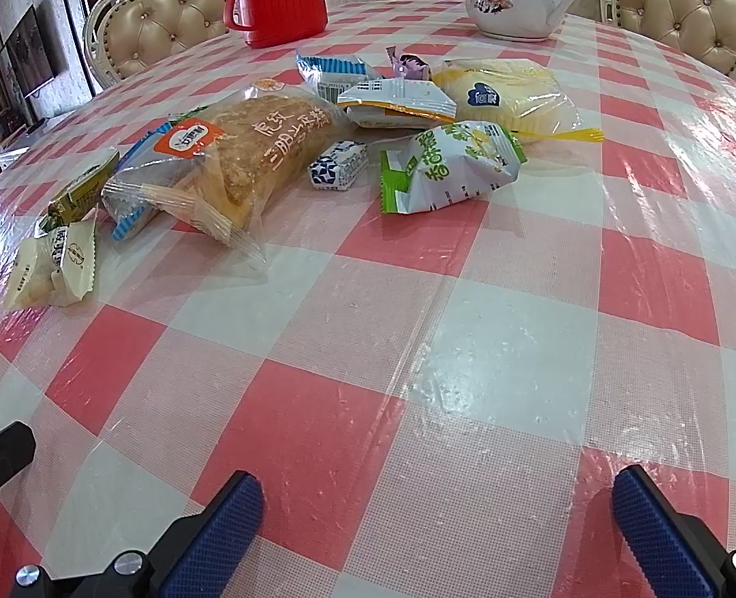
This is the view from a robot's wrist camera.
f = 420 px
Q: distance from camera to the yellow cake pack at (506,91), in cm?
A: ~21cm.
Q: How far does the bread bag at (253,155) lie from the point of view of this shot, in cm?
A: ~19cm.
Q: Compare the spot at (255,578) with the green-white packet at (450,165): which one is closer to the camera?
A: The spot at (255,578).
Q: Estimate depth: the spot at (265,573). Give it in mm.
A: ~97mm.
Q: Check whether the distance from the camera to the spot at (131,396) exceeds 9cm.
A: Yes.
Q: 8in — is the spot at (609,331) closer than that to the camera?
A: Yes.
